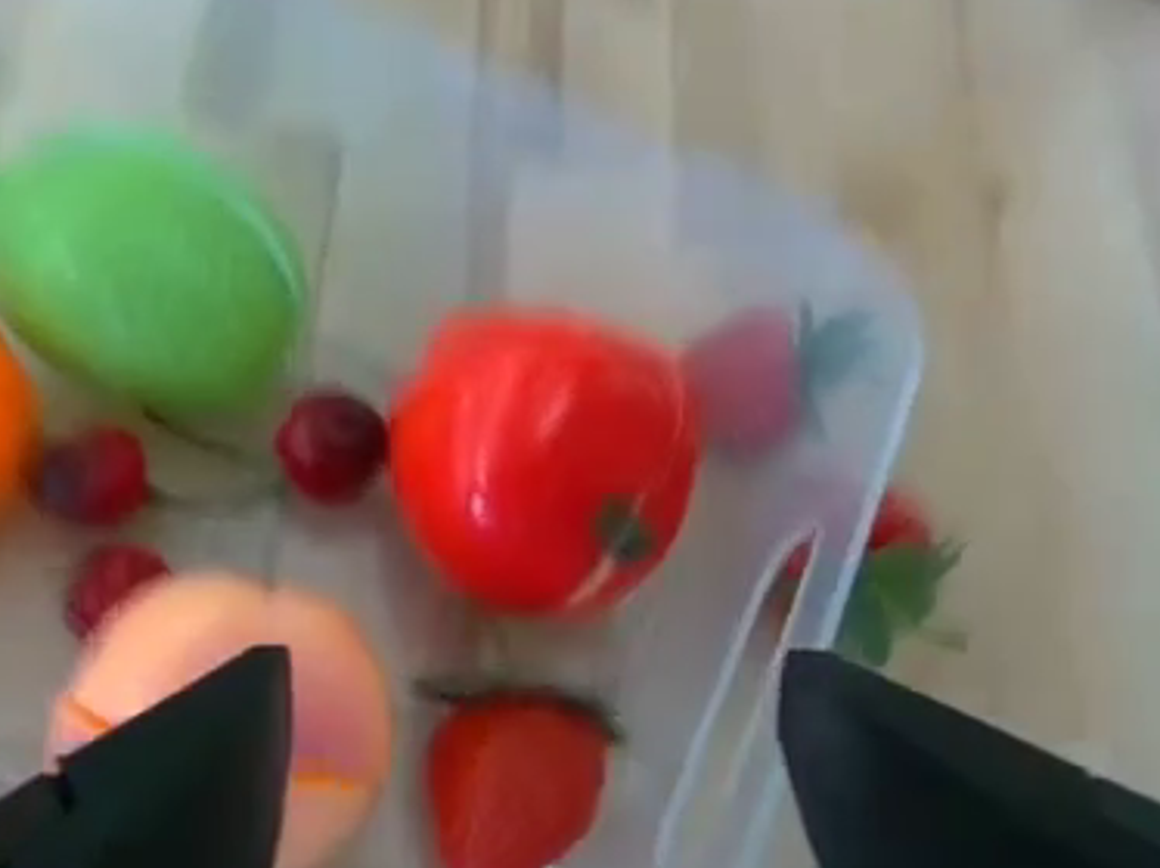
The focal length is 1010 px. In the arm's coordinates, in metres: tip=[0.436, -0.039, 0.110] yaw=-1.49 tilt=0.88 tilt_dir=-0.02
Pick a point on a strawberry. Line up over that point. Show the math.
Strawberry: at (504, 792)
Going straight down, the gripper lands at: (462, 833)
Gap right in the picture: about 0.007 m
Gap up in the picture: about 0.006 m
Picture right, in the arm's axes = (cos(yaw), sin(yaw)) = (cos(-1.49), sin(-1.49)) = (0.081, -0.997)
Picture up, in the arm's axes = (-sin(yaw), cos(yaw)) = (0.997, 0.081)
Move = gap right * picture right + gap up * picture up = 0.007 * (0.081, -0.997) + 0.006 * (0.997, 0.081) = (0.007, -0.006) m
New position = tip + move = (0.436, -0.039) + (0.007, -0.006) = (0.443, -0.045) m
Distance to move = sqrt(0.007^2 + (-0.006)^2) = 0.009 m
Lined up before moving (within 0.02 m)? 0.009 < 0.02, so yes
